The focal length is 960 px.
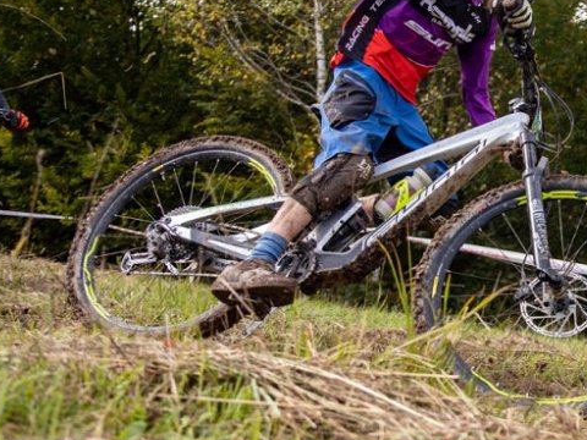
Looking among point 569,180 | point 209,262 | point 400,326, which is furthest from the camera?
point 400,326

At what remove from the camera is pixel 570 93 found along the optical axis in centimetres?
2239

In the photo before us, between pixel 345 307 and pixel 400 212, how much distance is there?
15.6ft

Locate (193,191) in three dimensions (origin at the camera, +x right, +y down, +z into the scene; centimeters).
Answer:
(-43, -12, 419)

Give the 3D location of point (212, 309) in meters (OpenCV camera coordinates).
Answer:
(-0.32, 0.35, 3.82)

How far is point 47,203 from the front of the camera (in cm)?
1486

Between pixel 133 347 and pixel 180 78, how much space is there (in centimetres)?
1750

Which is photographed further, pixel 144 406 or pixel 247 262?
pixel 247 262

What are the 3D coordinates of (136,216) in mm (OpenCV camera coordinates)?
(-690, -14, 4310)

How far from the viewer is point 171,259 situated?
4.11 metres

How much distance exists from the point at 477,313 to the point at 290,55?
16.1 meters

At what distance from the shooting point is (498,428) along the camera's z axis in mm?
2118

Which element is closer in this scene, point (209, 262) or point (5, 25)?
point (209, 262)

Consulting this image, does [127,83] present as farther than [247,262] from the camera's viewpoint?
Yes

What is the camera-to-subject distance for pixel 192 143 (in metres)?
4.24

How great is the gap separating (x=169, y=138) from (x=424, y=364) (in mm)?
15787

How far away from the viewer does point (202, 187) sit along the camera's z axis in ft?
13.7

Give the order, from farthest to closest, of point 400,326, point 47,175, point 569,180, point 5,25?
point 5,25
point 47,175
point 400,326
point 569,180

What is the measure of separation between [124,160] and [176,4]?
13.9ft

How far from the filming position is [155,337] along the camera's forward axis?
3.08m

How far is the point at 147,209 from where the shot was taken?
14.0 ft

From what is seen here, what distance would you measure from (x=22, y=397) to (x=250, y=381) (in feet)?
1.65

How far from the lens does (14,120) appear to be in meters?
5.82
